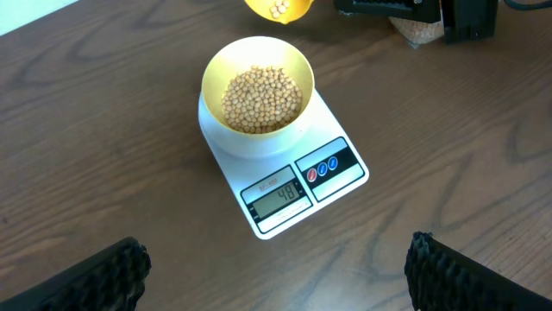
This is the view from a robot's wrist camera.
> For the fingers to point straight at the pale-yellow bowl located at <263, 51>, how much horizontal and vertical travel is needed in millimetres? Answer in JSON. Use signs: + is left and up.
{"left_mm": 17, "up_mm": 38}
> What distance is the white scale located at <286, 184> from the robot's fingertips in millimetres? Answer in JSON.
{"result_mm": 232}
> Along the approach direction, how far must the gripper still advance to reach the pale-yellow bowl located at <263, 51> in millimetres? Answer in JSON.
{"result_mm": 277}
